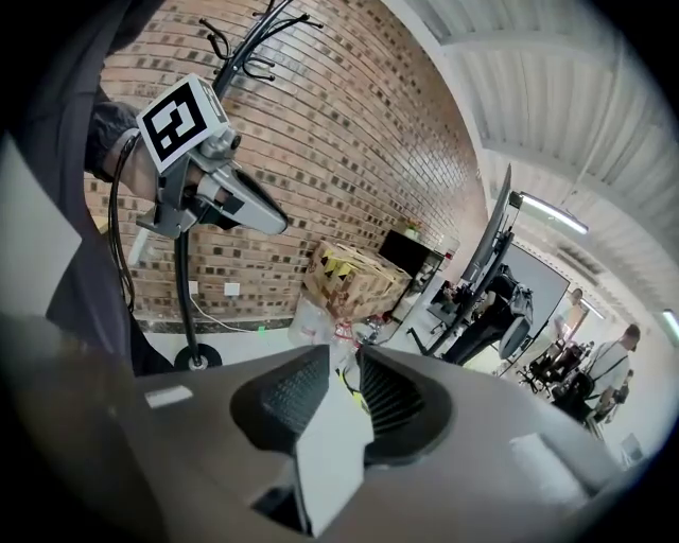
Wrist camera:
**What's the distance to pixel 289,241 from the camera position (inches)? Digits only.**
35.8

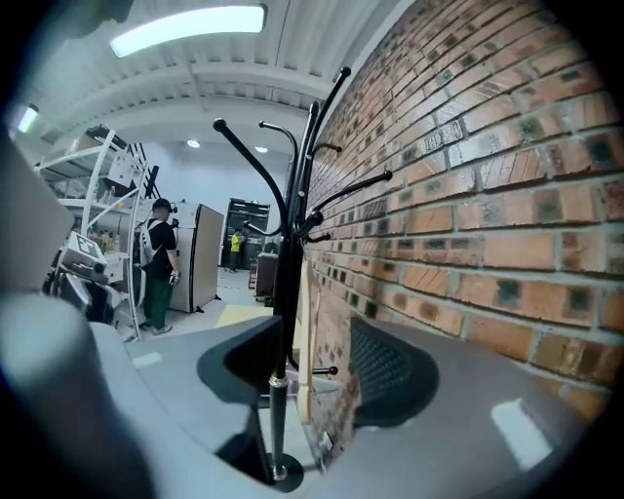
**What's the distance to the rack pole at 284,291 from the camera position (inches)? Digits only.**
12.0

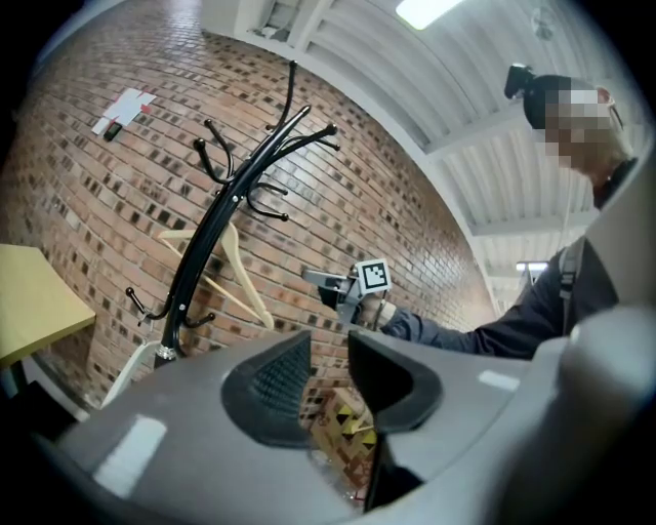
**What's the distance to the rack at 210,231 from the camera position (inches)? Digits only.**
10.5

